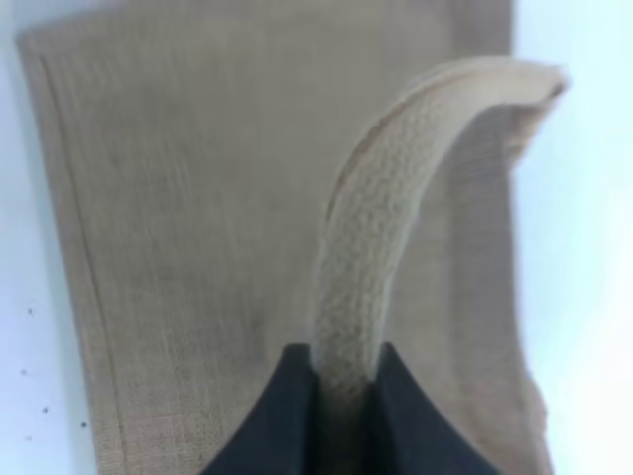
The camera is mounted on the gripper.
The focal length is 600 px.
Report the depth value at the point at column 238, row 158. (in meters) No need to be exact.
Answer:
0.33 meters.
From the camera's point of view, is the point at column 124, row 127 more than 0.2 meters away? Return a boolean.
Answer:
True
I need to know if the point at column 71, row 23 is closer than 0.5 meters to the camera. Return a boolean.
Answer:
True
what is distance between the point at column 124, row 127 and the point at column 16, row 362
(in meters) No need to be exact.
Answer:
0.15 meters.
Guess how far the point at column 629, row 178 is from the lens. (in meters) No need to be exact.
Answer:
0.34 meters.
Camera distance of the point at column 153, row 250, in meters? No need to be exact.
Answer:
0.33 meters.
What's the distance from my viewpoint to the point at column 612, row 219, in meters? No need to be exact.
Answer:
0.34 meters.
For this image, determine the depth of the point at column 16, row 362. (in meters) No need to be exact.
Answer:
0.35 meters.
